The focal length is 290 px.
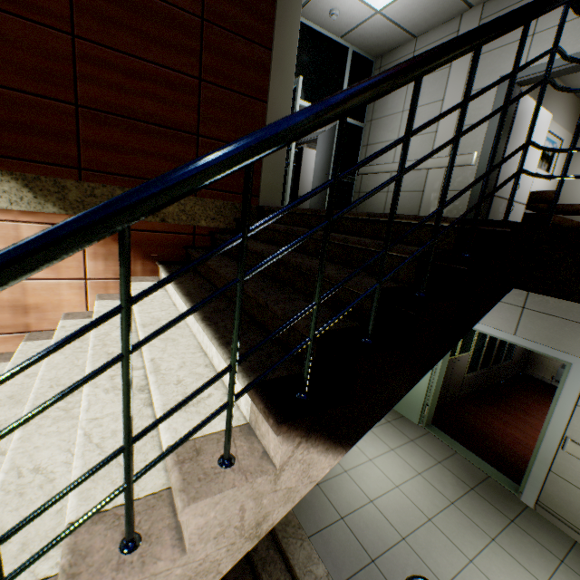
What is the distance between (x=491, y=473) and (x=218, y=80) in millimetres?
6363

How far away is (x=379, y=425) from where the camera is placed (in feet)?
17.1

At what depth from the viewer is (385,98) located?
230 inches

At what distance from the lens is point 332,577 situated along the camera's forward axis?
2.89 metres

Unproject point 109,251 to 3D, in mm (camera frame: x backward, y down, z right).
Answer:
(-2834, -376, -1767)

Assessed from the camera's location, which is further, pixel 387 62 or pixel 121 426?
pixel 387 62

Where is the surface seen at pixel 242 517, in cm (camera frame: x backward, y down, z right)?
(-89, 70, -15)

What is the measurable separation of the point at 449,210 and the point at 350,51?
3764mm

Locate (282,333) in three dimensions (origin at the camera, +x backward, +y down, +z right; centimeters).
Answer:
(-142, 22, -4)

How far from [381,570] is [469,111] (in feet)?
20.2

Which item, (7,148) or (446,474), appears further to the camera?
(446,474)

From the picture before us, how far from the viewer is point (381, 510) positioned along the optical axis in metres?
3.64

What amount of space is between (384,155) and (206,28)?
4161 millimetres

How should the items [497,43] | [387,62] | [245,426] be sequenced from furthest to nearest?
[387,62]
[497,43]
[245,426]

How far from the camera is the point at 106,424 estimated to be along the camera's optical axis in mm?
1247

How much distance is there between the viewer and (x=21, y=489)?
111cm

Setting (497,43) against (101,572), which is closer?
(101,572)

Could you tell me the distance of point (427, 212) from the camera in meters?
5.11

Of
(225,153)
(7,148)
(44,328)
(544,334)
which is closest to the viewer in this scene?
(225,153)

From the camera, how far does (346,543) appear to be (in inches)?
127

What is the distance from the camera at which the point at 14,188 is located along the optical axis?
2.36 meters

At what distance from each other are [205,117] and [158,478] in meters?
3.12

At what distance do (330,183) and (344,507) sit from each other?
415cm
